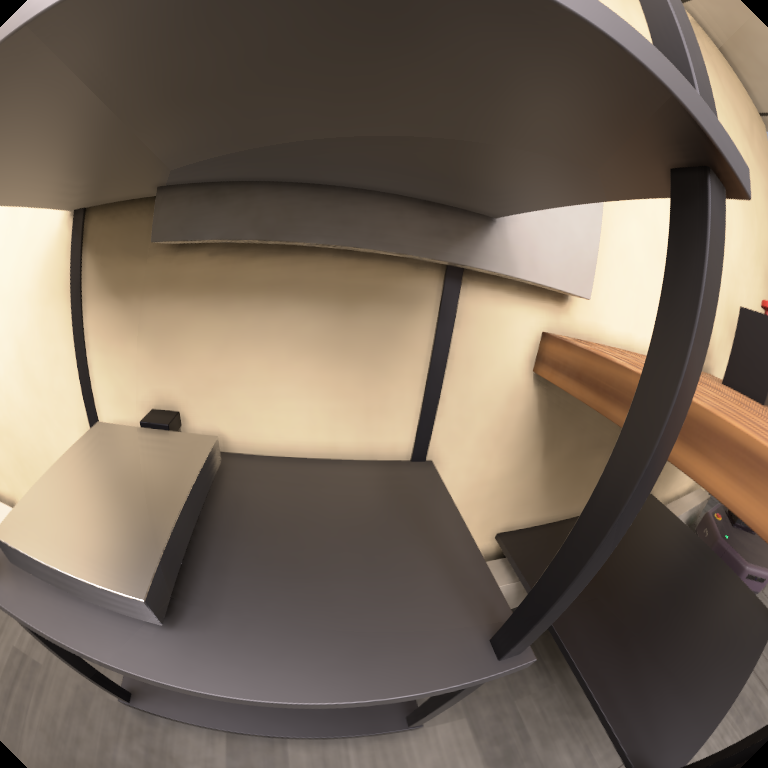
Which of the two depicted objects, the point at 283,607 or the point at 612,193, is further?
the point at 283,607

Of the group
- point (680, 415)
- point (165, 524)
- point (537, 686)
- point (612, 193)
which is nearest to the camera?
point (680, 415)

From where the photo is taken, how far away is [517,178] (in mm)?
219

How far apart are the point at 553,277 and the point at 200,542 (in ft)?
2.090

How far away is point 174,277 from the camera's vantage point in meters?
0.392

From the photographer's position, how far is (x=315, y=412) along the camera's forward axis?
51.4 centimetres

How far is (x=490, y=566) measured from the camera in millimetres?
706

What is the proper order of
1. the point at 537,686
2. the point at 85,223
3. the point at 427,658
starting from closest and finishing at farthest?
the point at 427,658 → the point at 85,223 → the point at 537,686

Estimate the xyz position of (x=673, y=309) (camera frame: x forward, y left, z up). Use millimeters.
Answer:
(120, -161, 41)

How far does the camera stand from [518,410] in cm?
58.9

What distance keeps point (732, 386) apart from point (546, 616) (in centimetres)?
89.2

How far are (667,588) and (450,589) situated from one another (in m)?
0.764

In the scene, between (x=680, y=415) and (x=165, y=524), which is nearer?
(x=680, y=415)

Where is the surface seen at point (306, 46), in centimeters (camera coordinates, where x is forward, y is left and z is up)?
(8.0, 3.5, 15.1)

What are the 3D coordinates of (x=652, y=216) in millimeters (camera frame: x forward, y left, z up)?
(482, -639, 398)

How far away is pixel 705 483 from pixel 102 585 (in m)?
0.617

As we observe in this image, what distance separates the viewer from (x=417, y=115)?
146 mm

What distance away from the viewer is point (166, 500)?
0.293 meters

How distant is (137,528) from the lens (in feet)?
0.790

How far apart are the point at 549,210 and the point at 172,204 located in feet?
1.794

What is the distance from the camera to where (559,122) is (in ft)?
0.368

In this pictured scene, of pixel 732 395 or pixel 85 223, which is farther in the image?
pixel 732 395

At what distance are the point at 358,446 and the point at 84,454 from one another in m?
0.466
